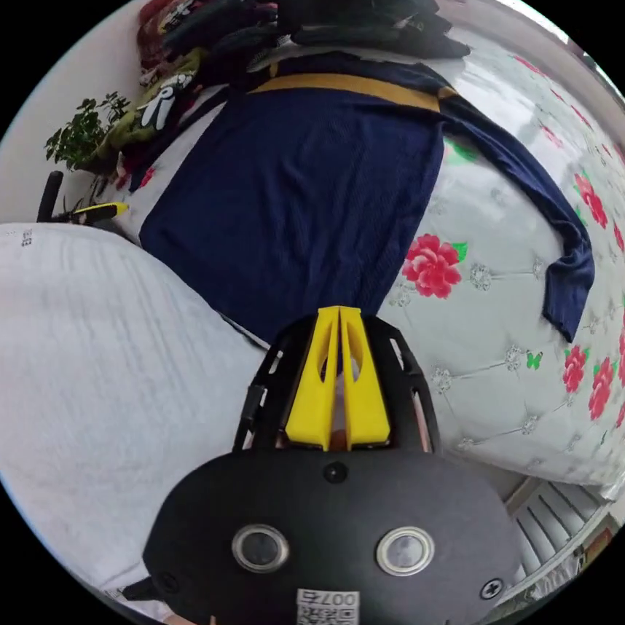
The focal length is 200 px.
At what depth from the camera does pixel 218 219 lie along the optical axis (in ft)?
1.024

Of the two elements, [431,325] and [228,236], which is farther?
[228,236]

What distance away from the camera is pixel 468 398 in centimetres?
20.1

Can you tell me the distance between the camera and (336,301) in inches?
9.87

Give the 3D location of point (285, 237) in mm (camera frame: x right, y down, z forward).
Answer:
(-40, -107, 277)

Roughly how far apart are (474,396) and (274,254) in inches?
13.22

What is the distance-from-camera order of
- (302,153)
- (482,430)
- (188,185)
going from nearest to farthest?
1. (482,430)
2. (302,153)
3. (188,185)

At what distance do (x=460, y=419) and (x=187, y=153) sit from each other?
0.775 m

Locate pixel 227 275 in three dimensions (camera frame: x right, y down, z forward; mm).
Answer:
(-132, -57, 299)

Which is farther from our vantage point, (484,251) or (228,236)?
(228,236)

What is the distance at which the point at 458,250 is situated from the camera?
0.710ft

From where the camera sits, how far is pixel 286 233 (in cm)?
27.6

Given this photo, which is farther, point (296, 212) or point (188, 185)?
point (188, 185)

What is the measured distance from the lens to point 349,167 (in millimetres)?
256

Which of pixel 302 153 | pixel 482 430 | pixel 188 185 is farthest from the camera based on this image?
pixel 188 185

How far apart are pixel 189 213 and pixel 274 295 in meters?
0.258

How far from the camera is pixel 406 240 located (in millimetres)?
228

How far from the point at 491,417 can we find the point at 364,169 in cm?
40.0

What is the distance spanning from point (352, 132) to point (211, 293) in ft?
1.162

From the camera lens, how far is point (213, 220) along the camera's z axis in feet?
1.033

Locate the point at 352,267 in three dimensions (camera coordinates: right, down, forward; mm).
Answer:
(50, -57, 249)

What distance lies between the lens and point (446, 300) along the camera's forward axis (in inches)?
8.62

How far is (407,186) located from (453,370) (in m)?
0.253
